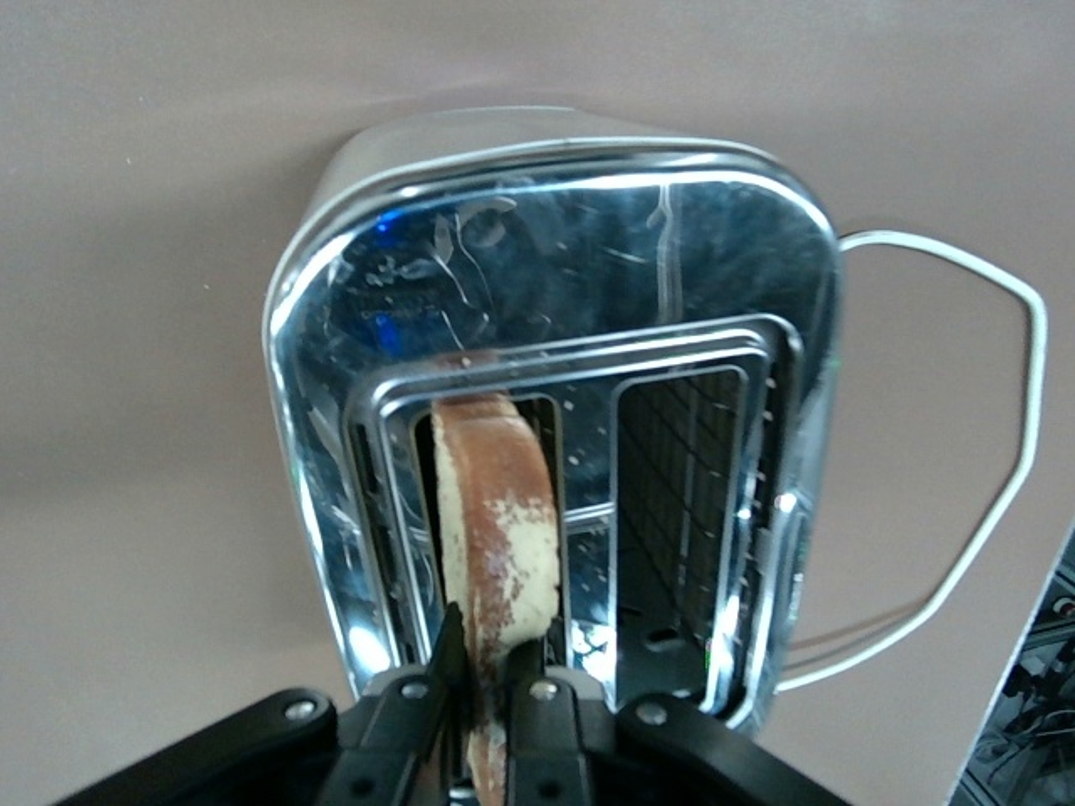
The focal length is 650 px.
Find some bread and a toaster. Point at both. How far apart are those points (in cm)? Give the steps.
Bread: at (494, 487), depth ≈ 12.9 cm
Toaster: at (629, 277), depth ≈ 15.3 cm
Offset in the image plane ≈ 5.5 cm
Depth offset = 15.3 - 12.9 = 2.4 cm
Distance = sqrt(offset in the image plane^2 + depth offset^2) = sqrt(5.5^2 + 2.4^2) = 6.0 cm
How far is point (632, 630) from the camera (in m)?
0.25
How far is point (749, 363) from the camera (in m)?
0.17
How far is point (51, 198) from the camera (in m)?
0.27
